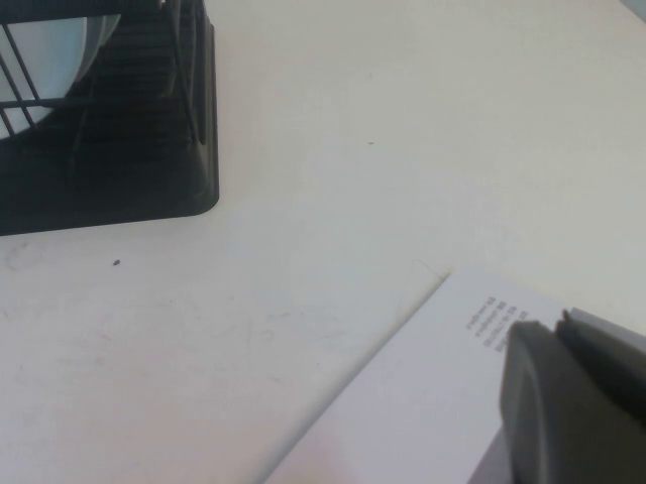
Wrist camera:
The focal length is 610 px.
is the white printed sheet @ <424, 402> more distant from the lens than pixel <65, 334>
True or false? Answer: False.
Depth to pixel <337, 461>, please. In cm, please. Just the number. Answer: 23.0
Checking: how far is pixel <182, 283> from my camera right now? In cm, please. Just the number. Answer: 31.5
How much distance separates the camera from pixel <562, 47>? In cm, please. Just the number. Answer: 49.5
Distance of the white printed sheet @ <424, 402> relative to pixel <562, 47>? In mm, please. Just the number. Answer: 367
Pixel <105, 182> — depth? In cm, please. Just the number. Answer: 36.6
